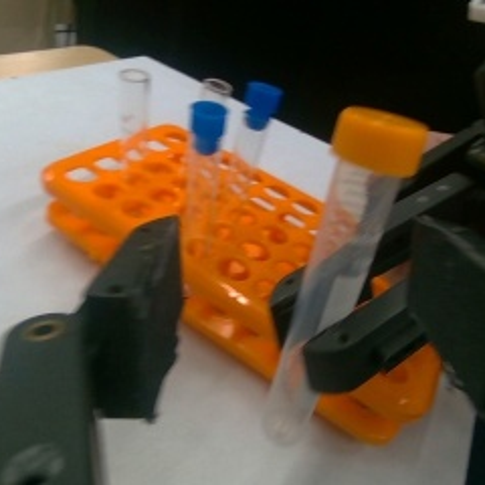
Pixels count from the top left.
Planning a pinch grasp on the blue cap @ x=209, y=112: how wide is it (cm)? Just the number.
1.4
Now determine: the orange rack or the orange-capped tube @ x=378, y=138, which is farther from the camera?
orange rack
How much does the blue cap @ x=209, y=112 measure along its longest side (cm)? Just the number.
2.2
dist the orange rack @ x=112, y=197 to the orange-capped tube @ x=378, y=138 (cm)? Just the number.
20.3
